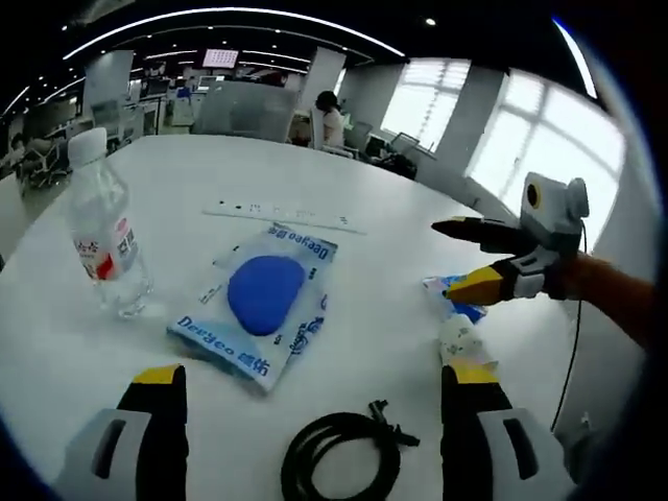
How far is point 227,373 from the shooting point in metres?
0.169

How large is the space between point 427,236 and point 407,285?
0.192 m

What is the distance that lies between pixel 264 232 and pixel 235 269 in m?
0.085

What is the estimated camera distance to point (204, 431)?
0.404ft

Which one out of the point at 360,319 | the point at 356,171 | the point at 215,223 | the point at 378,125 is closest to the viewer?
the point at 360,319

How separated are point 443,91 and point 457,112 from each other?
0.520m

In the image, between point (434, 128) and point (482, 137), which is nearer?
point (482, 137)

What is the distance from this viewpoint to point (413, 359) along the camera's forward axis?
0.747ft

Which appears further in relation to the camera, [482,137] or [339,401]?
[482,137]

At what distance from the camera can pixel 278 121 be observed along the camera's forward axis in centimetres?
81.9

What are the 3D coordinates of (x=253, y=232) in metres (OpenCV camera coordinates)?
(-0.107, -0.048, 0.311)

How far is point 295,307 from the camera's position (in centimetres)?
22.7

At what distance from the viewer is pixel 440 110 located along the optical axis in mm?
2324

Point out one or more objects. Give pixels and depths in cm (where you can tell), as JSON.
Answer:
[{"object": "long white power strip", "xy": [282, 216], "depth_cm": 35.7}, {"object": "water bottle", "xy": [104, 224]}, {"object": "small white packet", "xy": [460, 339], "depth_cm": 22.2}, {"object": "coiled black cable", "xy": [339, 454]}, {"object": "clear printed packet", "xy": [261, 297]}, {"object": "white table", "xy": [188, 177], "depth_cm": 38.7}]

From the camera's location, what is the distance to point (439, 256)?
1.326ft

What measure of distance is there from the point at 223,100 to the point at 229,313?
3.385 ft

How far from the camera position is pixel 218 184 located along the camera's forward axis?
0.389 meters

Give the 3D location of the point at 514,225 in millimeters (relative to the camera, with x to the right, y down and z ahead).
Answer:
(212, -45, 181)
